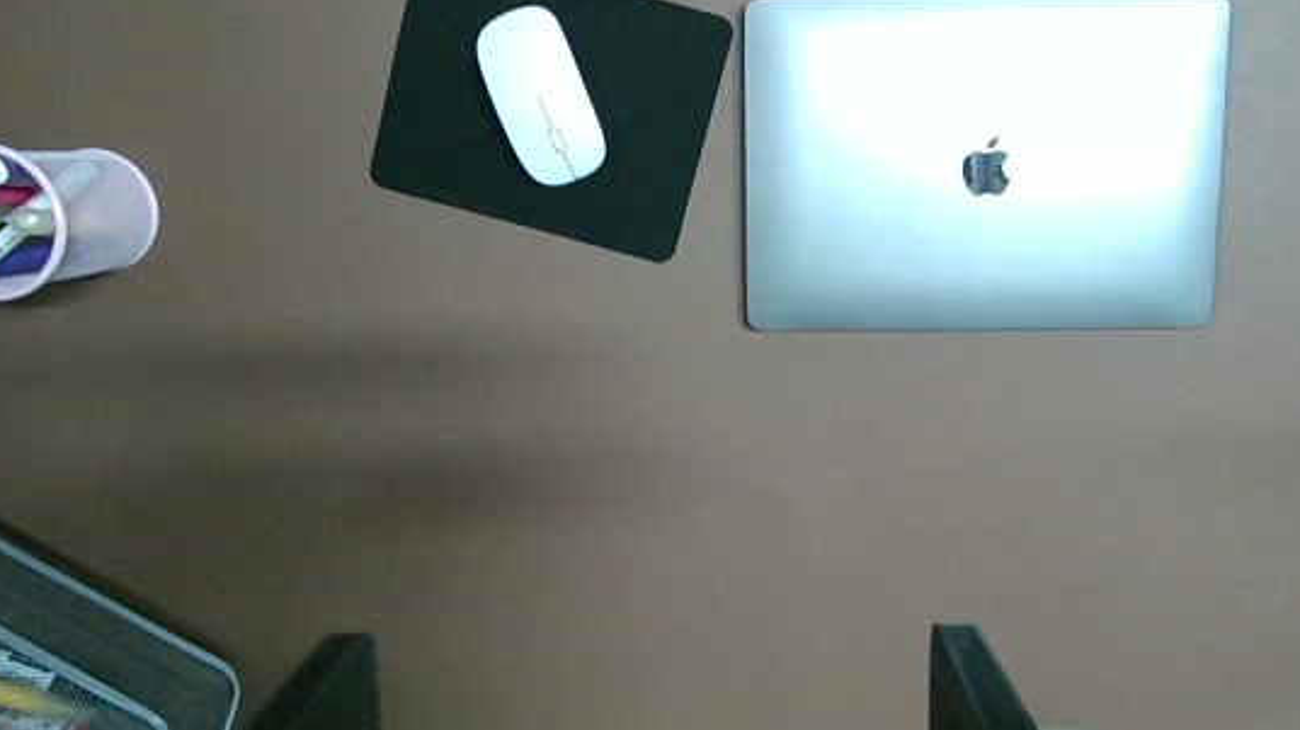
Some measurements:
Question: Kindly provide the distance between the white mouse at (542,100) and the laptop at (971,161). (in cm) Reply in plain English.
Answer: The actual distance between the white mouse at (542,100) and the laptop at (971,161) is close to 27.2 cm.

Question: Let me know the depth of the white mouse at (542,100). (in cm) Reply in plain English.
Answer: The range from the camera to the white mouse at (542,100) is 58.0 cm.

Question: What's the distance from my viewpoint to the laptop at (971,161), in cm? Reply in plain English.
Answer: The laptop at (971,161) is at a depth of 59.6 cm.

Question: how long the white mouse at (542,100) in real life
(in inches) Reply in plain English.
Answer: The actual length of the white mouse at (542,100) is close to 4.4 in.

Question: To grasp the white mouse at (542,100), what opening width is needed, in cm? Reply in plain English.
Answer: The physical width of the white mouse at (542,100) comes out to 5.5 cm.

